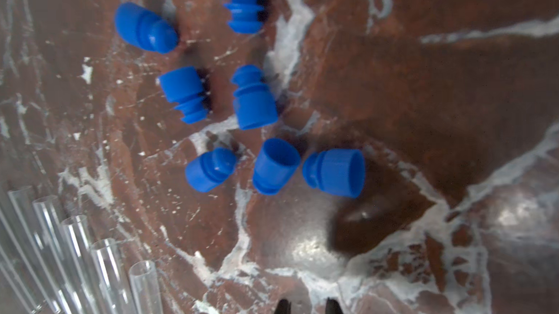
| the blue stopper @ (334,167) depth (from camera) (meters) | 0.081 |
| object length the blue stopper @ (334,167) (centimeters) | 2.3 |
